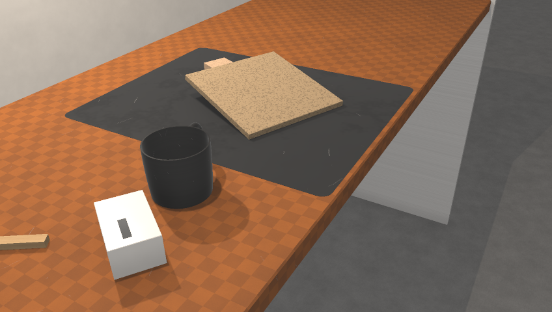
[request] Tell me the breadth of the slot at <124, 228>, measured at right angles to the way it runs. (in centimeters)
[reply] 0.8 centimetres
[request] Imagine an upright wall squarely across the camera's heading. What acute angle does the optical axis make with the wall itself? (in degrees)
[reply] 58 deg
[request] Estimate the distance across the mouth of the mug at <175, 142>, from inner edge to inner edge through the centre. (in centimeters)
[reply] 7.4 centimetres
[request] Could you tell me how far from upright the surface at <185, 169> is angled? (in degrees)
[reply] 1 deg
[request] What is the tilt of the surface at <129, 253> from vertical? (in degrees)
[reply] 0 deg
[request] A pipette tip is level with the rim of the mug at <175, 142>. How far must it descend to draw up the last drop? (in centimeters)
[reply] 6.1 centimetres
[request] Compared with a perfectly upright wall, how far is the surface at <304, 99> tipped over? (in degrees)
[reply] 81 deg
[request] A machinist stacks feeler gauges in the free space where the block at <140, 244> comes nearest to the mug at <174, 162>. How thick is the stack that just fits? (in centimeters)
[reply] 1.8 centimetres
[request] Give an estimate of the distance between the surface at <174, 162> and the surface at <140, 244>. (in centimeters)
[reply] 9.8 centimetres
